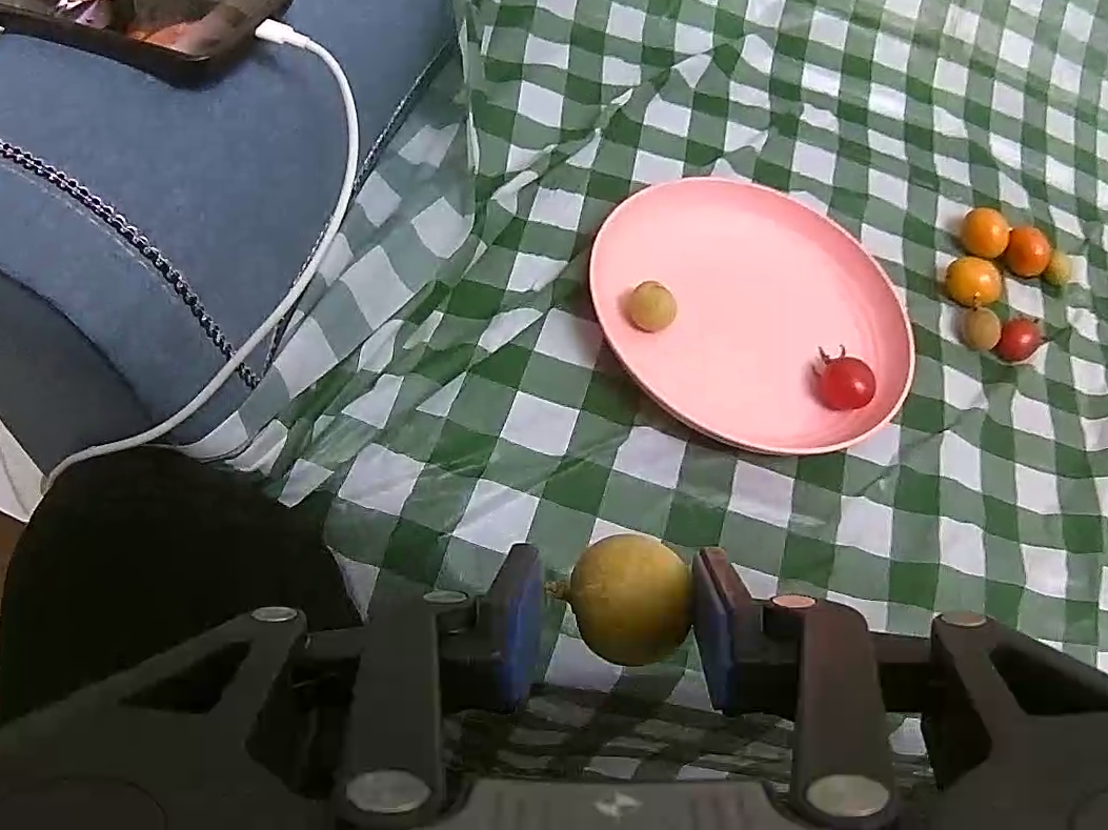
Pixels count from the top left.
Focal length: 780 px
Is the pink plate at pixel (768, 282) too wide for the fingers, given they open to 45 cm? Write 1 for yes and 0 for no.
0

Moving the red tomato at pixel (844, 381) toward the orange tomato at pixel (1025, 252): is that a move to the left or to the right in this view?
Right

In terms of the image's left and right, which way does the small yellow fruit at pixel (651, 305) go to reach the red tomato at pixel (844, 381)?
Right

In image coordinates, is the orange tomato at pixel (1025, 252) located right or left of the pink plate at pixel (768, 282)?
Right

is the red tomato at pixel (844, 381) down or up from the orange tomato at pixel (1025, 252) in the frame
Down

